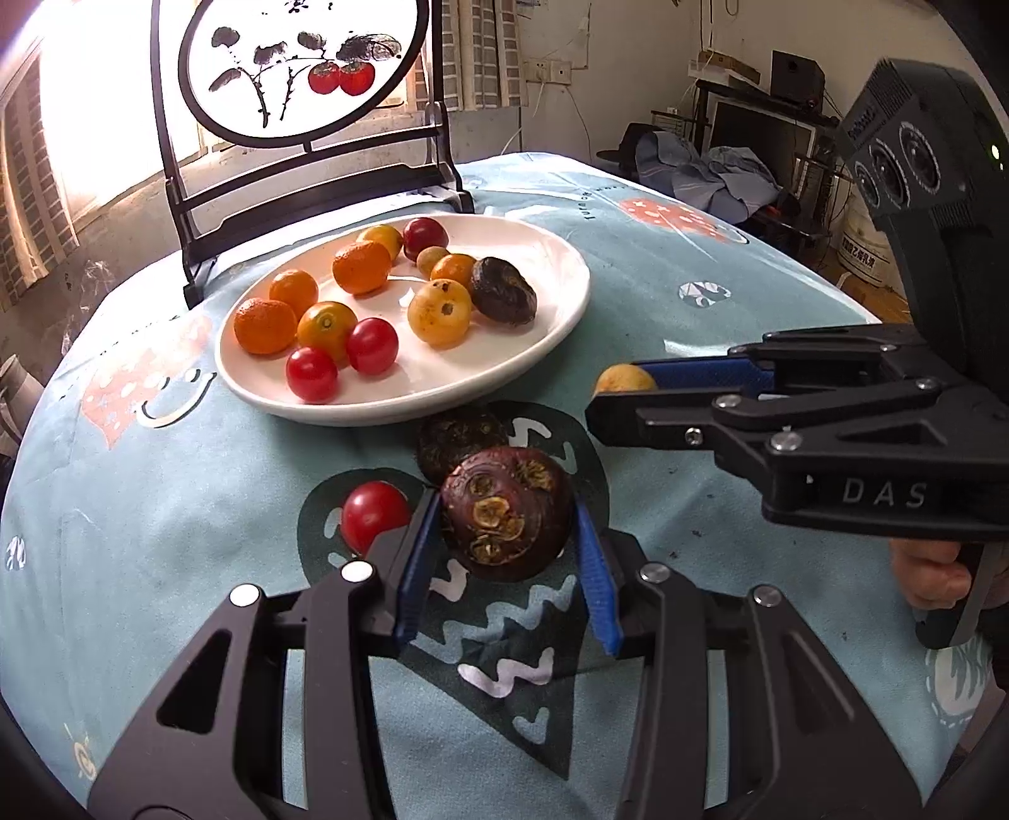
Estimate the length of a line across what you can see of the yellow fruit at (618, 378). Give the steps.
True size ≈ 2.0 cm
Edge pixels: (596, 380), (651, 376)
Size in the image = √((651 − 596)² + (380 − 376)²) = 55 px
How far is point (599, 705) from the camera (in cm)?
10.2
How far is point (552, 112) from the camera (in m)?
1.008
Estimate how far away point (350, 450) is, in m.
0.181
